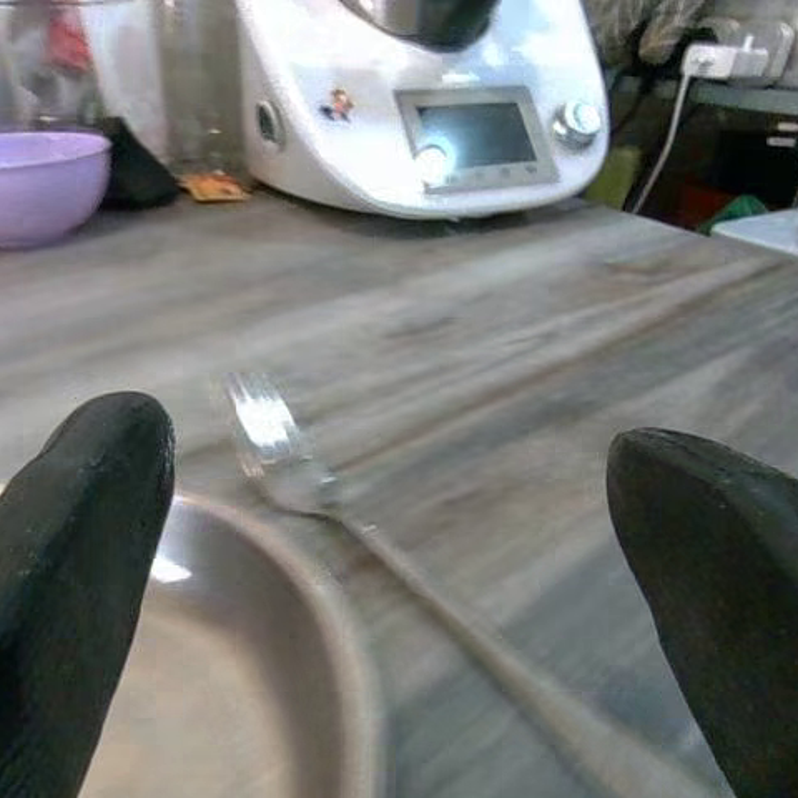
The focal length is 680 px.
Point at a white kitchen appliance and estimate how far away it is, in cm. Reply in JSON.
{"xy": [381, 112], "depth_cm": 49.7}
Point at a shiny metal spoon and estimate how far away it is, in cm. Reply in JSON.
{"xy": [617, 763], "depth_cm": 15.7}
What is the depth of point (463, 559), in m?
0.216
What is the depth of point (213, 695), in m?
0.165
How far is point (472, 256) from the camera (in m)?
0.475
